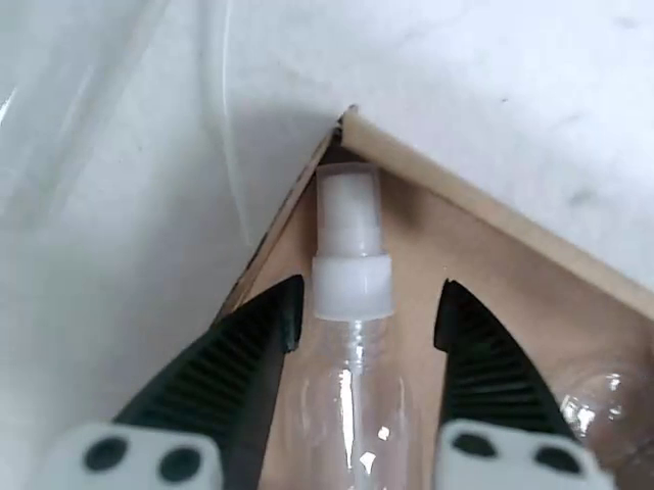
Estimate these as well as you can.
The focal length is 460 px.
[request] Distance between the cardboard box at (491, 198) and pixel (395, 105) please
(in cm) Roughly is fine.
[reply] 4 cm
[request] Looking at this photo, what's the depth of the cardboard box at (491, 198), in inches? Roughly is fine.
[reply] 6 in
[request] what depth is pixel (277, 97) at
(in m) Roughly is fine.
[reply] 0.16 m
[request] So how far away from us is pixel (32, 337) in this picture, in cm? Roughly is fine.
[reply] 17 cm
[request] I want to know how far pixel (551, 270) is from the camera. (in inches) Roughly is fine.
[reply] 6 in
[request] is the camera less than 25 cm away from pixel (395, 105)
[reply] Yes
